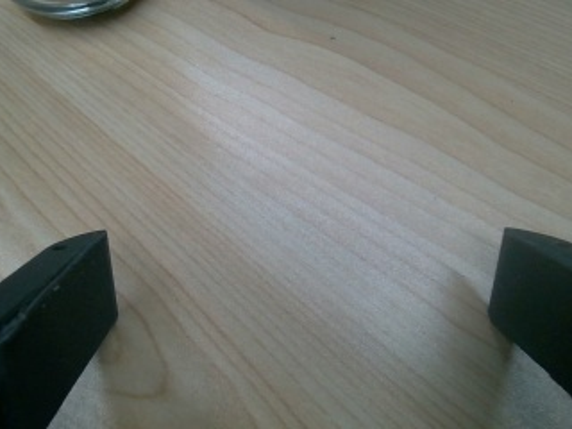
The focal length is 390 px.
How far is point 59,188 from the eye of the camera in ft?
0.408

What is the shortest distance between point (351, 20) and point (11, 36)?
0.147m

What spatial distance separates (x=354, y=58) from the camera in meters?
0.162

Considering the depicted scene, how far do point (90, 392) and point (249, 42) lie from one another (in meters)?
0.141

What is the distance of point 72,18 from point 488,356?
20.4 centimetres

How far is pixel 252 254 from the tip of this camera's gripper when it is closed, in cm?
1.5

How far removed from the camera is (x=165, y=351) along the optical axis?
0.340 feet

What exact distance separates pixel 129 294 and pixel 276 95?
0.294 feet

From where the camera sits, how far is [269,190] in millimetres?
129

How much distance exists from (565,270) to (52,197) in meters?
0.137

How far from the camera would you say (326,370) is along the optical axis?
0.104m

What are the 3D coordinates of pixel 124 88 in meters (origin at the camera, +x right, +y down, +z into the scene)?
(-0.063, -0.049, 0.147)

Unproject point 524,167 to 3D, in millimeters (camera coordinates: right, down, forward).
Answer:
(83, -17, 140)

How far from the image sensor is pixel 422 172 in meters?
0.136

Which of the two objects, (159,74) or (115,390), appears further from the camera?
(159,74)

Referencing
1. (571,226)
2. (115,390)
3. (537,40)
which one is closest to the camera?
(115,390)

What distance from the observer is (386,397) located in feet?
0.336

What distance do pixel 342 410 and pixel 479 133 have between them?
0.108m

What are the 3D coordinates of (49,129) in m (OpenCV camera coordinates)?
(-0.086, -0.031, 0.135)

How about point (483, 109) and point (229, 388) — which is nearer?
point (229, 388)

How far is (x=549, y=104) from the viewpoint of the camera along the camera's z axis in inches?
6.11

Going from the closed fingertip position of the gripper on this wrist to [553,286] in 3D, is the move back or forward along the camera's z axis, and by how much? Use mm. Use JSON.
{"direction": "back", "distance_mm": 38}

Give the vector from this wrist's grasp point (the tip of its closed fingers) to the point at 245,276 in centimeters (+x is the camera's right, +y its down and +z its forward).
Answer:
(-1.4, 1.2, 0.2)

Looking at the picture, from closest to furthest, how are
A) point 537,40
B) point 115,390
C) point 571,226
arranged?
point 115,390, point 571,226, point 537,40

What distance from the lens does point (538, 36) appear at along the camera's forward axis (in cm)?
17.4

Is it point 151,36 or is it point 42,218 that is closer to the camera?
point 42,218

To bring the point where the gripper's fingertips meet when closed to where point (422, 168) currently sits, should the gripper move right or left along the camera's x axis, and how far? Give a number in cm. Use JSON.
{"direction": "right", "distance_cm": 4.5}
